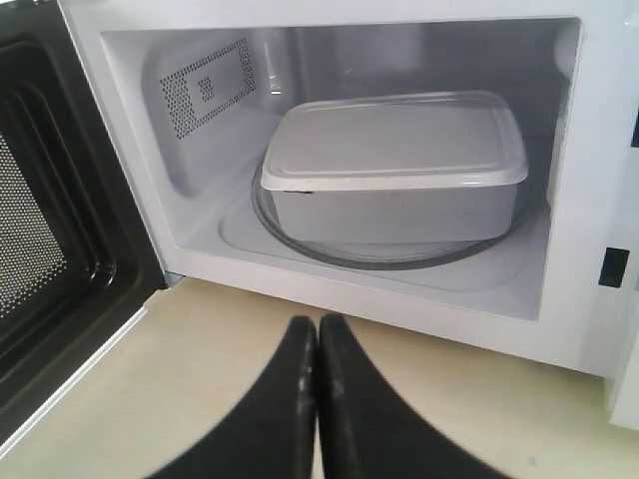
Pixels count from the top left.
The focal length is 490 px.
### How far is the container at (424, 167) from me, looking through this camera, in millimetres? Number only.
333

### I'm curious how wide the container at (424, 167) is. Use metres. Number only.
0.180

